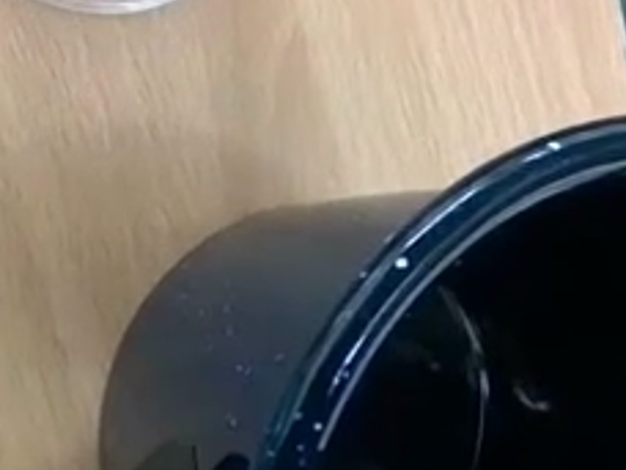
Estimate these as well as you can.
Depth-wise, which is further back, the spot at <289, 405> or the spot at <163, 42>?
The spot at <163, 42>

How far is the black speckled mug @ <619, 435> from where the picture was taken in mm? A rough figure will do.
156 millimetres

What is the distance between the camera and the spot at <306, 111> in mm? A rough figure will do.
180 millimetres

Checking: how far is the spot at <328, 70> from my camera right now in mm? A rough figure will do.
182 millimetres

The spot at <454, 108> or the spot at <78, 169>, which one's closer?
The spot at <78, 169>

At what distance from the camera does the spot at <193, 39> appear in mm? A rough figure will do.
171 millimetres

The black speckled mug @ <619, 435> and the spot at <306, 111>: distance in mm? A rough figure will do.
83 millimetres

